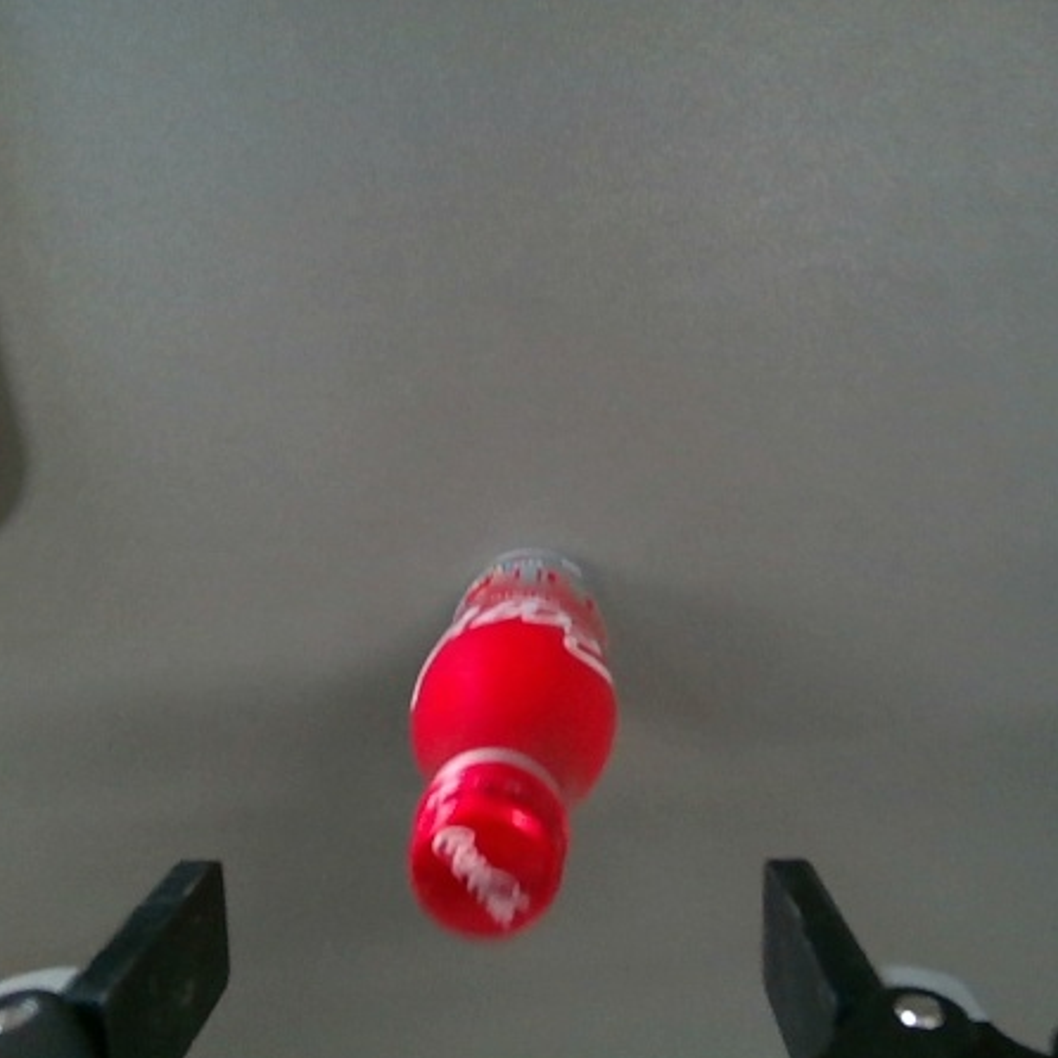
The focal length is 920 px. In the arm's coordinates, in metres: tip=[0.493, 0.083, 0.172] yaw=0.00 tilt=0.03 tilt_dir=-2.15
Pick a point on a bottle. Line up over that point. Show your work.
Bottle: pixel (513, 705)
Where the gripper would land: (486, 867)
Gap right in the picture ≈ 0.003 m
Gap up in the picture ≈ 0.016 m
Picture right, in the arm's axes = (cos(yaw), sin(yaw)) = (cos(0.00), sin(0.00)) = (1.000, 0.000)
Picture up, in the arm's axes = (-sin(yaw), cos(yaw)) = (0.000, 1.000)
Move = gap right × picture right + gap up × picture up = 0.003 × (1.000, 0.000) + 0.016 × (0.000, 1.000) = (0.003, 0.016) m
Goal = tip + move = (0.493, 0.083) + (0.003, 0.016) = (0.496, 0.099) m
Distance to move = √(0.003² + 0.016²) = 0.016 m
Lined up before moving (within 0.02 m)? 0.016 < 0.02, so yes
